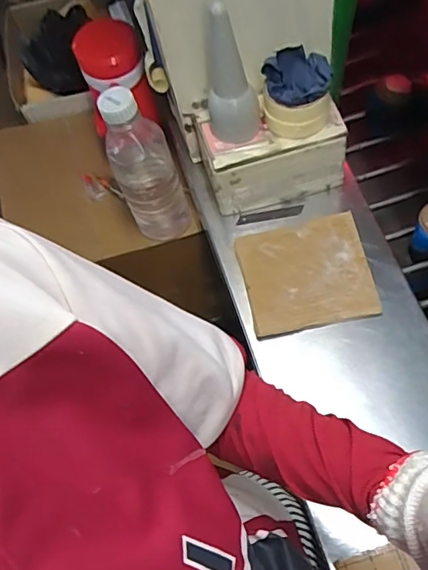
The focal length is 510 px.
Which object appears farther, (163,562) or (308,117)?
(308,117)

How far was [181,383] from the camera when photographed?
309 millimetres

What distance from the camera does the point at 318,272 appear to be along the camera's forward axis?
2.389 ft

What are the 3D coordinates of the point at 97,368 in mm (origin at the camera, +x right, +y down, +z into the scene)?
(-49, 39, 225)

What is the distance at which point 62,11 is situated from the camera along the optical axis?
4.132 ft

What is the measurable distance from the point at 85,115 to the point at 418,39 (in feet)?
2.161

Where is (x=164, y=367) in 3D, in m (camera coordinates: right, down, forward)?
(-0.027, 0.051, 0.293)

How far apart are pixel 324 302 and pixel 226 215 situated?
0.708 ft

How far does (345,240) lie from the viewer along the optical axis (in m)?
0.747

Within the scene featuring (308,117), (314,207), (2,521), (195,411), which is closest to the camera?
(2,521)

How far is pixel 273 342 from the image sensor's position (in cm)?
68.4

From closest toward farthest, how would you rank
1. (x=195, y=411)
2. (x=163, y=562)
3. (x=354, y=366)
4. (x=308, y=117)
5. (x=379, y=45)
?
(x=163, y=562)
(x=195, y=411)
(x=354, y=366)
(x=308, y=117)
(x=379, y=45)

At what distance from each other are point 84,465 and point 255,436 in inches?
6.64

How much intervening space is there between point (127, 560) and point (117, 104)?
65.8 centimetres

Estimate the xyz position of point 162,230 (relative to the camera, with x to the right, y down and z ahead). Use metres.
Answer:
(-0.079, -0.074, 0.925)

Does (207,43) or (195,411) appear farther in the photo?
(207,43)

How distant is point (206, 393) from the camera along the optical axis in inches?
13.35

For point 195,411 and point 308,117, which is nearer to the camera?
point 195,411

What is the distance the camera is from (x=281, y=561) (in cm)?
37.1

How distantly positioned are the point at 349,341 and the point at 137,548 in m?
0.502

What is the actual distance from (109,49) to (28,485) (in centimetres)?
80.5

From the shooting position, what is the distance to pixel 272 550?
376mm

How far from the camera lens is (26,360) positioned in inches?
7.88
